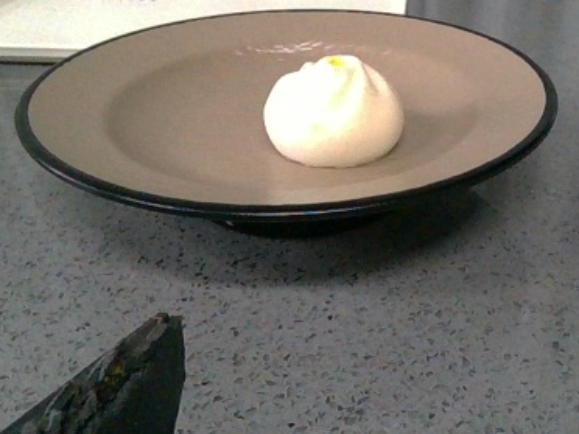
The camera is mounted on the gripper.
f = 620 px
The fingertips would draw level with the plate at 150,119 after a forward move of 7.2 inches.
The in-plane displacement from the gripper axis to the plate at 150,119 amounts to 4.2 inches left and 1.6 inches down.
